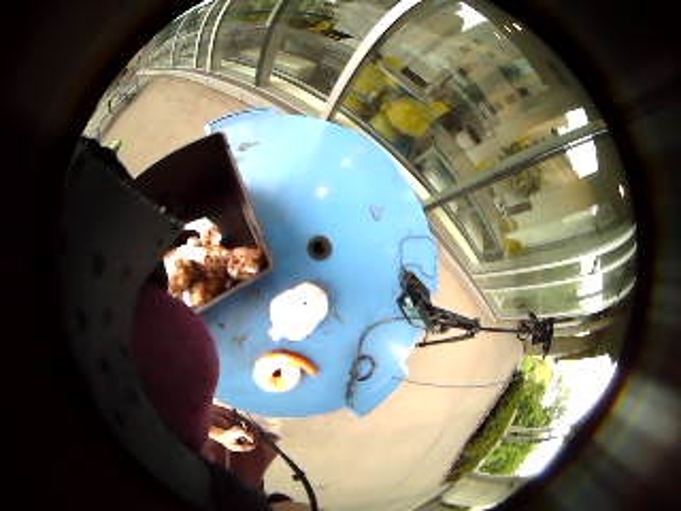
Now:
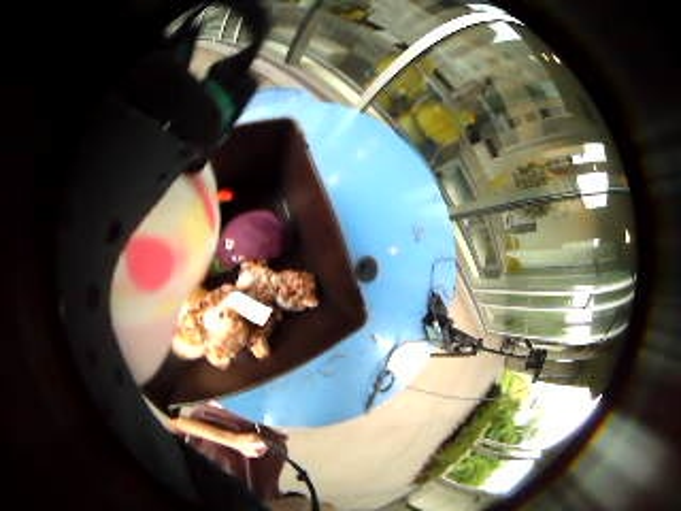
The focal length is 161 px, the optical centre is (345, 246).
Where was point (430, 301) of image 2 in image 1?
[403, 279]
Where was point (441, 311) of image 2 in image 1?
[415, 288]
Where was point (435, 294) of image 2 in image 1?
[407, 272]
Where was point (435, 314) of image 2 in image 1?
[406, 290]
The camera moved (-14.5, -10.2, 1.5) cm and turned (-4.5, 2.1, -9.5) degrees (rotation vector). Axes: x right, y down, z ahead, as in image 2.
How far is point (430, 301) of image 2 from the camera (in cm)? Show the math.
In image 1: (403, 279)
Lens distortion: too large to triangulate
Depth by eye: about 51.7 cm
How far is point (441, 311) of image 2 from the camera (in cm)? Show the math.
In image 1: (415, 288)
Lens distortion: too large to triangulate
Depth by eye: about 48.0 cm
